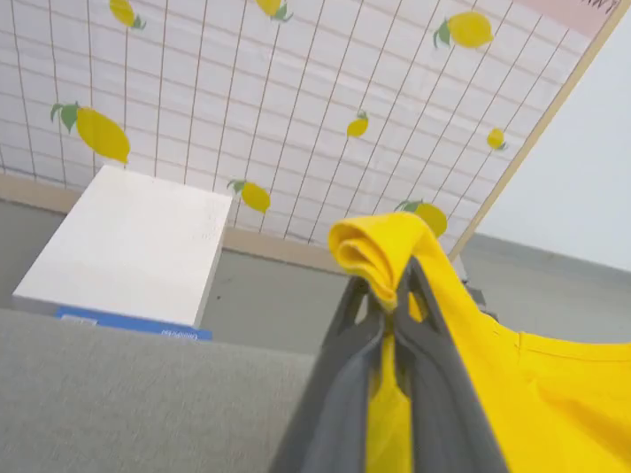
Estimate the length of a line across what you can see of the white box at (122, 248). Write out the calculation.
Physical size ≈ 23.4 cm
Opposite edges: (52, 235), (215, 267)
Size in pixels = sqrt((215 - 52)^2 + (267 - 235)^2) = 166 px
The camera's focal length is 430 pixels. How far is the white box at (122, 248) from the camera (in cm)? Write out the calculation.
Depth = focal length * physical size / size in pixels = 430 * 23.4 / 166 = 60.6 cm
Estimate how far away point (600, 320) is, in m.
1.178
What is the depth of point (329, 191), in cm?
80.4
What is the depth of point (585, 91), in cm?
90.3
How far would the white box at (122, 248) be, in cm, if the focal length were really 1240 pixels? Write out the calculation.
Depth = focal length * physical size / size in pixels = 1240 * 23.4 / 166 = 174.8 cm
